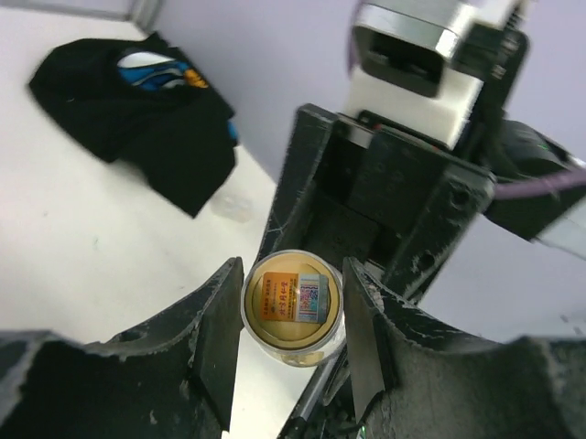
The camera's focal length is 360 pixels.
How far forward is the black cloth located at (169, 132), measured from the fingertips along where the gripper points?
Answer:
0.330 meters
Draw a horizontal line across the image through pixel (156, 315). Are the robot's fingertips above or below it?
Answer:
above
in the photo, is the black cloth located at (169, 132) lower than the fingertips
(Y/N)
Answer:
N
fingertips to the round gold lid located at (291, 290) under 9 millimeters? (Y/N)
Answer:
N
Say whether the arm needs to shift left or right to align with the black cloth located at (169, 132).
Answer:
left
